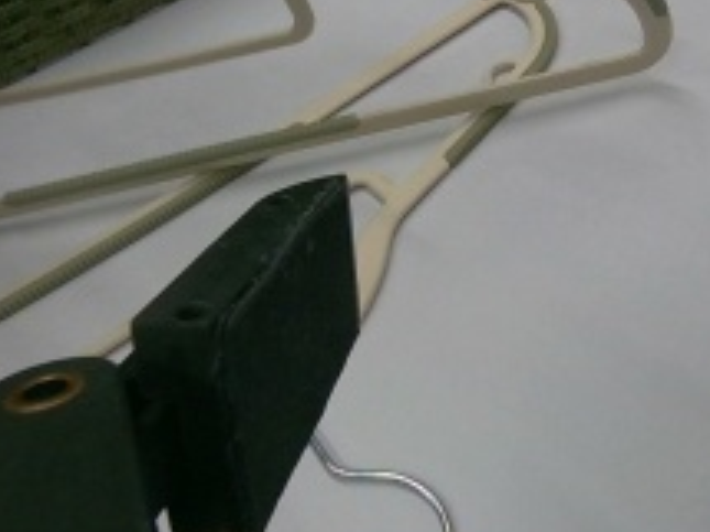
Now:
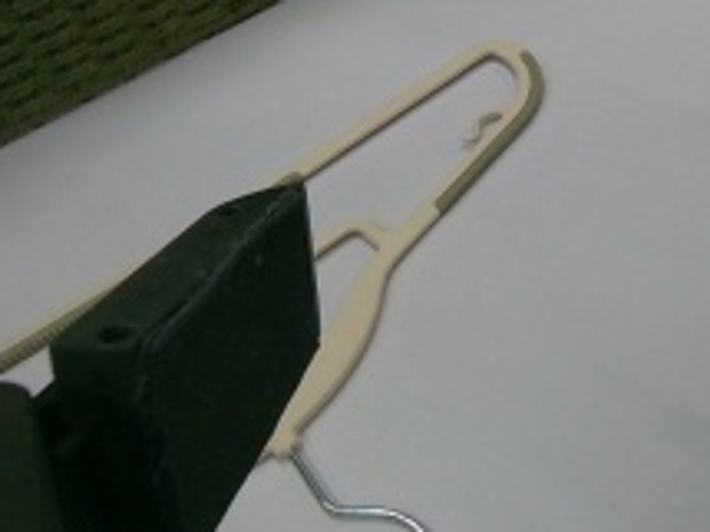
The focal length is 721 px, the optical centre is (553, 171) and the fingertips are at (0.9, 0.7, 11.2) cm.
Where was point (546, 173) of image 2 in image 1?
[560, 125]
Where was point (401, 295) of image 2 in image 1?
[408, 250]
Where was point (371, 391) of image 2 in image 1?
[378, 349]
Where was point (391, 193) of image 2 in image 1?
[399, 144]
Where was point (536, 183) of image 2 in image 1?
[549, 136]
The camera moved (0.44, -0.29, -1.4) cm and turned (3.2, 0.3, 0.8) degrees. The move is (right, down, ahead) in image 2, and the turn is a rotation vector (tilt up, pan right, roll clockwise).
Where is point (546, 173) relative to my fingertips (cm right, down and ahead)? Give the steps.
Same point in image 1: (560, 125)
Lens distortion: small
With the camera's turn undone = (560, 125) rotated by (-3.2, -0.3, -0.8) degrees = (556, 165)
Shift in x = 556 - 546 = 10 px
Pixels from centre = 556 - 553 = 3 px
Depth = (focal length × move right - pixels from centre × move ahead) / shift = (721 × 0.44 - 3 × (-1.4)) / 10 = (317.24 - (-4.2)) / 10 = 321.44 / 10 = 32.1 cm
Right of the camera = (x - centre x) × depth / focal length = (546 - 553) × 32.1 / 721 = -0.3 cm
Down from the camera = (y - centre y) × depth / focal length = (173 - 171) × 32.1 / 721 = 0.1 cm
Offset = (right, down, depth) - fingertips = (-0.3, 0.1, 32.1) - (0.9, 0.7, 11.2) = (-1.2, -0.6, 20.9) cm
Would closing now pinch that exact spot? no
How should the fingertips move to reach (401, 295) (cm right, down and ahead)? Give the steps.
Same point in image 1: (408, 250)
Lens distortion: small
With the camera's turn undone = (408, 250) rotated by (-3.2, -0.3, -0.8) degrees = (404, 293)
Shift in x = 404 - 401 = 3 px, too small to triangulate
Depth by eye ≈ 27.1 cm
Right of the camera = (x - centre x) × depth / focal length = (401 - 553) × 27.1 / 721 = -5.7 cm
Down from the camera = (y - centre y) × depth / focal length = (295 - 171) × 27.1 / 721 = 4.7 cm
Offset = (right, down, depth) - fingertips = (-5.7, 4.7, 27.1) - (0.9, 0.7, 11.2) = (-6.6, 4.0, 15.9) cm
Would closing now pinch that exact spot? no
